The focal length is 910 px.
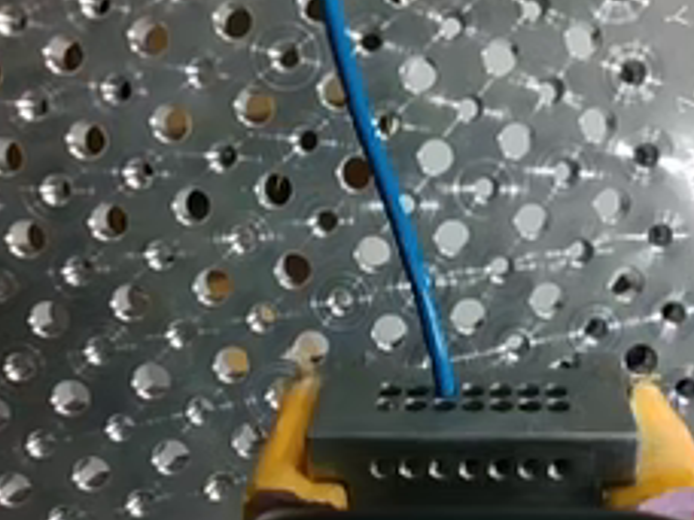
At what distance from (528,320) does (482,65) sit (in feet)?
0.206

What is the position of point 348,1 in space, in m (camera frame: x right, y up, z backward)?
(0.001, 0.060, -0.218)

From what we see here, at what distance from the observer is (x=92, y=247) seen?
23.0 cm

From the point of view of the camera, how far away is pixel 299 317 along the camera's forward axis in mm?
227

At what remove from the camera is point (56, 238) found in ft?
0.756

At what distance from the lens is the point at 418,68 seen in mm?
219

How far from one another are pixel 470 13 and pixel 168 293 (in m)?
0.099

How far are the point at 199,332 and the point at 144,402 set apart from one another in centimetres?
2.2

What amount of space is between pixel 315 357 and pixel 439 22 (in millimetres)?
86

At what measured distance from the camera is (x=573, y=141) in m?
0.218

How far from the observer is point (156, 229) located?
0.228 metres

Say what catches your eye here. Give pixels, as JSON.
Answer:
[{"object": "black connector", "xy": [473, 418]}]

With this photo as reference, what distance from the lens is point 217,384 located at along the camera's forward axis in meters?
0.231

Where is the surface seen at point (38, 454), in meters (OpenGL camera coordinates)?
(-0.076, -0.048, -0.236)

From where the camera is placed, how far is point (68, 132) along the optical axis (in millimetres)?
227
